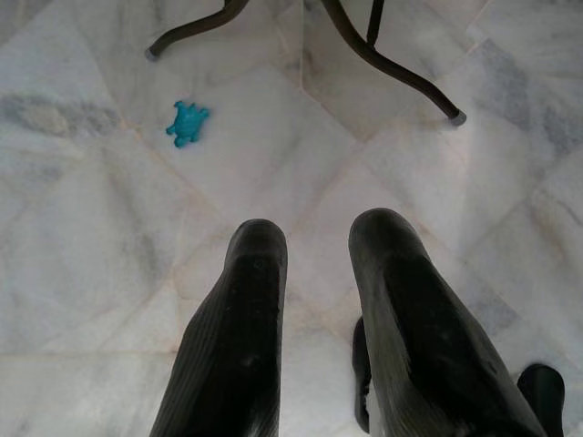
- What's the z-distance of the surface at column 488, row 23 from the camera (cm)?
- It's about 74.6 cm away.
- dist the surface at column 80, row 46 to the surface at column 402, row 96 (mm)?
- I get 686 mm.
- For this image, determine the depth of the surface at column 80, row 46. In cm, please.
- 79.5 cm, roughly.
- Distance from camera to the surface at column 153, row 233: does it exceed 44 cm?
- yes
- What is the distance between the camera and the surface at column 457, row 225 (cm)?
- 67.2 cm from the camera.
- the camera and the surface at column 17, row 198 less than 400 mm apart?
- no
